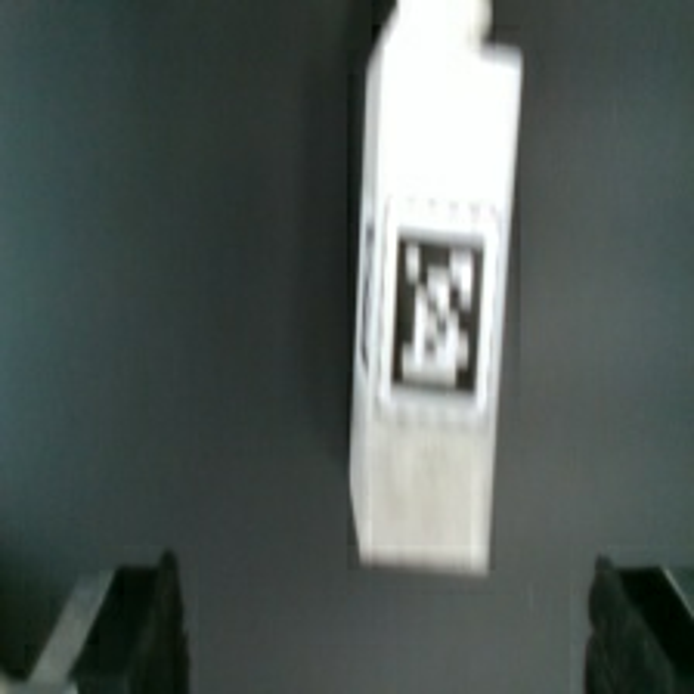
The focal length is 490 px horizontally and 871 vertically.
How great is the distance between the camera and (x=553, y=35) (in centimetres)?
13.6

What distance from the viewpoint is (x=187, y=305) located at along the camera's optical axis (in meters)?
0.133

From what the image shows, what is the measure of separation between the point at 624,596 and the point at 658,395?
9.1 cm

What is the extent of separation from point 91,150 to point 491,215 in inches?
3.98

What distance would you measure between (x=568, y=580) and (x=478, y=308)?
7.2 cm

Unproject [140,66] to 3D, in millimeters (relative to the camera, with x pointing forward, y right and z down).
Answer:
(127, -54, -40)

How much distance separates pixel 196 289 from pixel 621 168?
12.2 centimetres

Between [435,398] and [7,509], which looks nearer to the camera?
[435,398]

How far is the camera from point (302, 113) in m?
0.132

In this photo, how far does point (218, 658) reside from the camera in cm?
14.2

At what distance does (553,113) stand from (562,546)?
73 millimetres

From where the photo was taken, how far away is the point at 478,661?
150 mm

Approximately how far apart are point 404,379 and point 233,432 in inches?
2.12

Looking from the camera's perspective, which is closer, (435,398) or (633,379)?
(435,398)

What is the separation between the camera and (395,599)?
0.146 m

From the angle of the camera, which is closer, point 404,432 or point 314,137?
point 404,432

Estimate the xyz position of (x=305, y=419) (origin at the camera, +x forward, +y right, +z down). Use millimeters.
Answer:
(139, -13, 13)

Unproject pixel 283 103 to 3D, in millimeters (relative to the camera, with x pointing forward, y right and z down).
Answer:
(131, -18, -36)

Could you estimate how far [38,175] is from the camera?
0.417ft

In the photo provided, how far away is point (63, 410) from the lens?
133mm

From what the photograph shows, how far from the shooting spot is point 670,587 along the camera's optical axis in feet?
0.244
